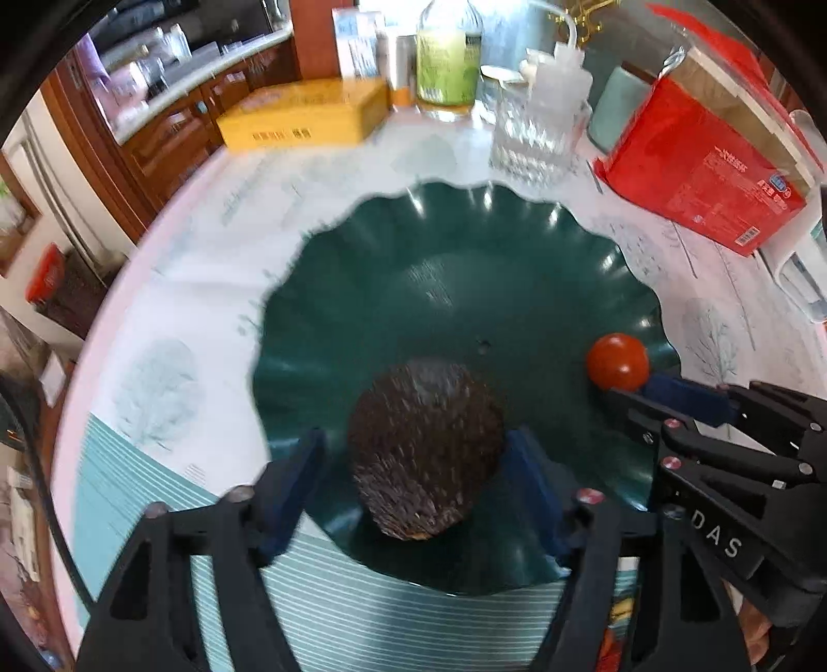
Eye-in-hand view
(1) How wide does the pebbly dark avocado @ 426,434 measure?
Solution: about 6cm
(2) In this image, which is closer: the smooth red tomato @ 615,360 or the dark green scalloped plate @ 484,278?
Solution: the smooth red tomato
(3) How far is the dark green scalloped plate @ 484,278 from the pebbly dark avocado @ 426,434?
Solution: about 12cm
